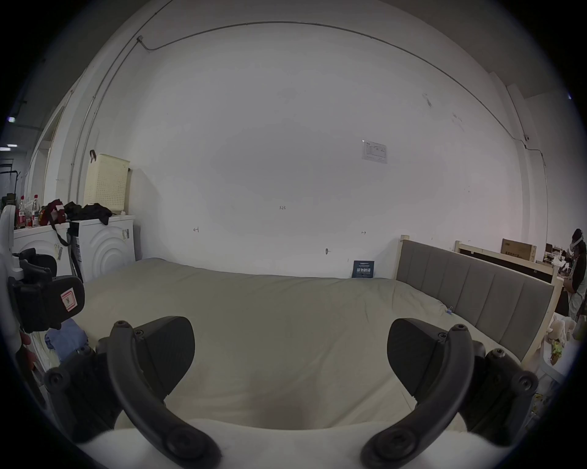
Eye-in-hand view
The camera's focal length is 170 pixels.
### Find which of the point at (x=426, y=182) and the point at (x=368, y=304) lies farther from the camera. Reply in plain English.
I'd go with the point at (x=426, y=182).

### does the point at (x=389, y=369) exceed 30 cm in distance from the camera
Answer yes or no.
Yes

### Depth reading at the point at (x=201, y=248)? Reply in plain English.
Close to 118.6 cm.

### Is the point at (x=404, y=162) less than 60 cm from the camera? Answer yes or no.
No

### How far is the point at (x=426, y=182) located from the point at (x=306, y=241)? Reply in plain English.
roughly 120.1 cm

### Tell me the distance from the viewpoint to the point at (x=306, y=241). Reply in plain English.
That's 121.6 cm.

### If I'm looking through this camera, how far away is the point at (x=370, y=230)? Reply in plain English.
It's about 122.9 cm away.

